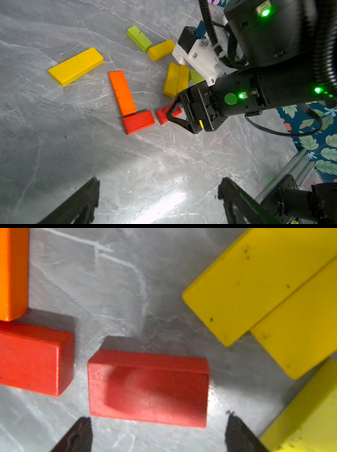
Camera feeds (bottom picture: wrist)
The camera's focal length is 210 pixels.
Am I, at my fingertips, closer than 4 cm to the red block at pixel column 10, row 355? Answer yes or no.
No
